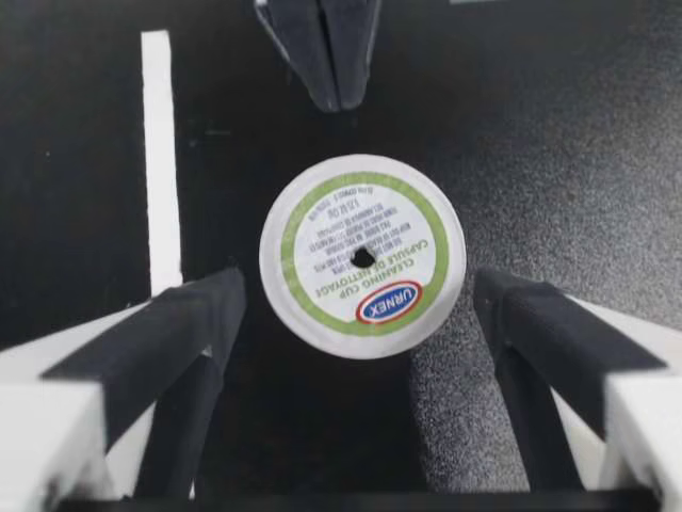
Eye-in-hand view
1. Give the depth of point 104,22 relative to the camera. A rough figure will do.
roughly 22 cm
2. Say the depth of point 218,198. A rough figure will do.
roughly 21 cm
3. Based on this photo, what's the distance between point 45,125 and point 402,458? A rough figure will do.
roughly 15 cm
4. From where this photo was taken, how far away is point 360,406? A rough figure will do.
roughly 19 cm
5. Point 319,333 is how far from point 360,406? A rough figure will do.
roughly 4 cm
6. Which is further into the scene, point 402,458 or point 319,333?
point 402,458
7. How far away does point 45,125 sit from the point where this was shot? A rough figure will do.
roughly 21 cm
